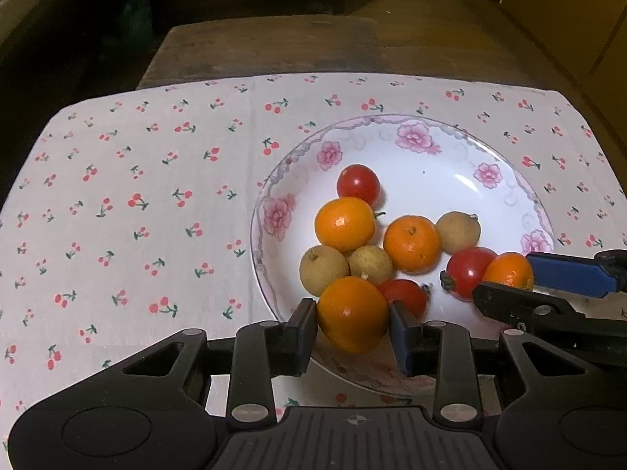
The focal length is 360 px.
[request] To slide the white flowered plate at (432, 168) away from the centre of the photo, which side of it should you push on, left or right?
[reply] left
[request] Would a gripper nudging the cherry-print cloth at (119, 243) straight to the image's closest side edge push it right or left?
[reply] left
